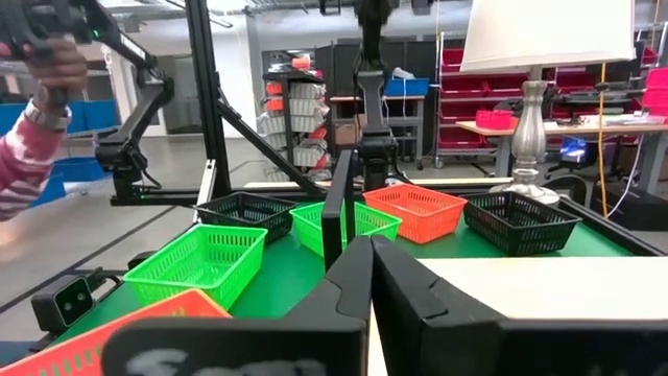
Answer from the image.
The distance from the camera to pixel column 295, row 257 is 51.5 centimeters.
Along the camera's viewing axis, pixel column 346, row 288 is 6.8 centimeters out.
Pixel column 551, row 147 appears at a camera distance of 370.7 centimeters.
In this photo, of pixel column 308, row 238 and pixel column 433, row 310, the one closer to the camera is pixel column 433, row 310.
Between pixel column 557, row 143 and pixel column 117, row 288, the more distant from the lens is pixel column 557, row 143.
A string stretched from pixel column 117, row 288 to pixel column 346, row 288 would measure 49.4 centimeters.
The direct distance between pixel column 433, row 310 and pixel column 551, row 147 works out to 437.0 centimeters.
